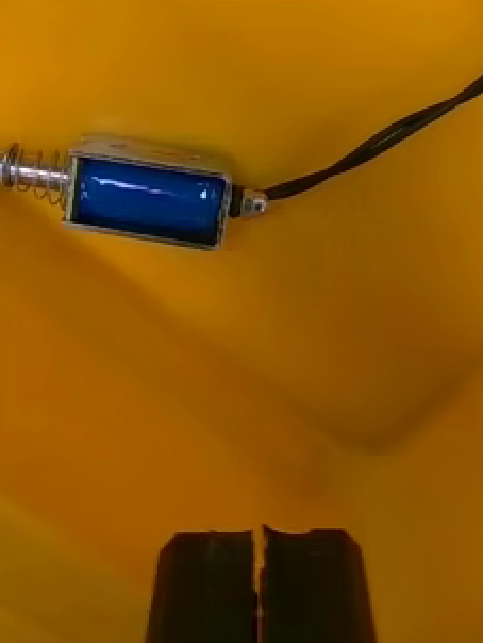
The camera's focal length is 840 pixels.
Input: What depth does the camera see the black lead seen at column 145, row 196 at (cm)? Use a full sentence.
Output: From where the picture was taken, the black lead seen at column 145, row 196 is about 15.3 cm away.
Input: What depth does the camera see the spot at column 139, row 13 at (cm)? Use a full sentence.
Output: From where the picture was taken, the spot at column 139, row 13 is about 14.7 cm away.
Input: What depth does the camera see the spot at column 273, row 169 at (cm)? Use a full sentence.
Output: From where the picture was taken, the spot at column 273, row 169 is about 16.4 cm away.
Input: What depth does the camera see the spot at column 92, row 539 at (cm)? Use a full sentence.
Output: From where the picture was taken, the spot at column 92, row 539 is about 12.9 cm away.
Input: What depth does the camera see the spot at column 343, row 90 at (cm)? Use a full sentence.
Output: From where the picture was taken, the spot at column 343, row 90 is about 15.5 cm away.
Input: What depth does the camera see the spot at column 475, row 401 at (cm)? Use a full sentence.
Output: From where the picture was taken, the spot at column 475, row 401 is about 18.7 cm away.
